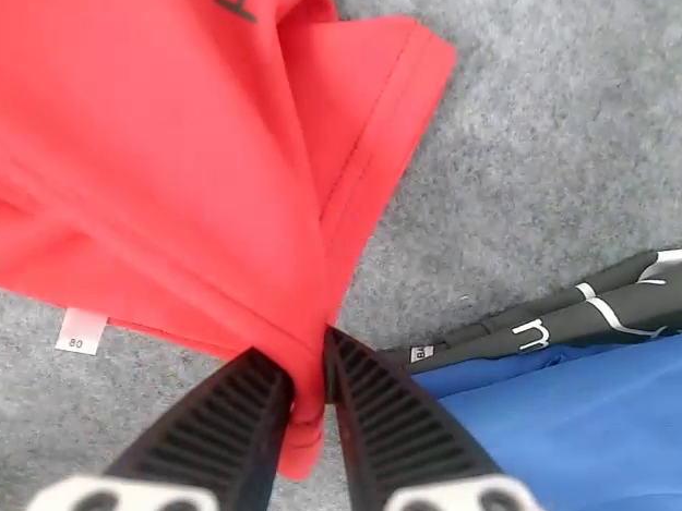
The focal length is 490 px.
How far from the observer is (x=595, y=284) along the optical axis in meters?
0.213

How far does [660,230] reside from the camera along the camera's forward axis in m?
0.216

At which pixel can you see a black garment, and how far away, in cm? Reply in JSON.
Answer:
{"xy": [560, 315], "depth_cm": 20.4}

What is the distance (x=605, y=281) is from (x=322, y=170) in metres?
0.136

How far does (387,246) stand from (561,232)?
7.6 cm

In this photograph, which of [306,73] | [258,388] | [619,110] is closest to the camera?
[258,388]

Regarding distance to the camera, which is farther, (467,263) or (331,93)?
(467,263)

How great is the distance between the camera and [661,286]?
204 mm

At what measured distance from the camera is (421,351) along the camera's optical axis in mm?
214

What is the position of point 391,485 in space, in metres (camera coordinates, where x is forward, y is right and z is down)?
(0.080, 0.008, 0.038)

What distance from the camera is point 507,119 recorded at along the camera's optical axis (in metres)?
0.193

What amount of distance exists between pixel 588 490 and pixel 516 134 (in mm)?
158

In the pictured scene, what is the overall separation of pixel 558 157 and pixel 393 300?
0.296ft

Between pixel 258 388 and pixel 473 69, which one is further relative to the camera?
pixel 473 69

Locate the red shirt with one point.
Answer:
(157, 137)

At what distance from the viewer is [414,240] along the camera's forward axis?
0.673 ft

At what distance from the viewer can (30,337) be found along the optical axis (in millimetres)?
203

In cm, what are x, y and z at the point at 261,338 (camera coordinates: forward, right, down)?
(12.5, -2.0, 2.1)

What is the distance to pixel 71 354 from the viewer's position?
20.8cm
